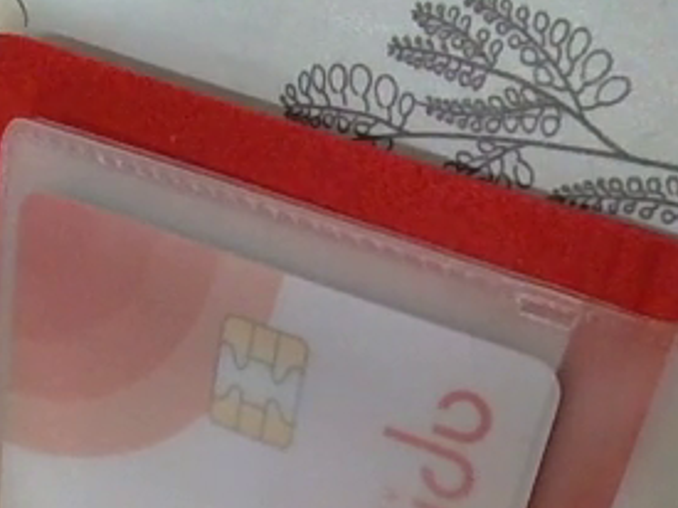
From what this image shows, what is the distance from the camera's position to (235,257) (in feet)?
0.284

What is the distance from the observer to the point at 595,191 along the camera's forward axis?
7.7 centimetres

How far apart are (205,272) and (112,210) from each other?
0.038 feet

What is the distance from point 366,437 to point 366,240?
0.056ft

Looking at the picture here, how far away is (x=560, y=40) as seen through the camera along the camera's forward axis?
7.7 cm

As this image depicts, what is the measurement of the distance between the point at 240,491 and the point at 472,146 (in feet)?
0.127

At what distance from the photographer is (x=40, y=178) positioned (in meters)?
0.096

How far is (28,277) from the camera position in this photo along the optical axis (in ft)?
0.322

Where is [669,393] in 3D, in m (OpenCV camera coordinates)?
(0.025, 0.011, 0.072)

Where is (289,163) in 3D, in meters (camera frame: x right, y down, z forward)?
(-0.004, -0.008, 0.085)

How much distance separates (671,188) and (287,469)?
42 millimetres

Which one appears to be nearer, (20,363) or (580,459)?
(580,459)

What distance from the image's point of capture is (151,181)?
0.296 feet

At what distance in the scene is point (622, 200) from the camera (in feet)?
0.251

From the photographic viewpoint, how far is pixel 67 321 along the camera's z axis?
0.097m

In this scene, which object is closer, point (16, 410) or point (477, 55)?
point (477, 55)

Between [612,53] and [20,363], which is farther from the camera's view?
[20,363]

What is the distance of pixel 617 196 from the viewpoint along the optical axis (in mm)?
77

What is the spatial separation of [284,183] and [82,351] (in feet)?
0.092

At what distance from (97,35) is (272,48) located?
0.068 ft

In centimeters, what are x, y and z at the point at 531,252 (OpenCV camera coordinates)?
(1.5, 0.0, 7.7)
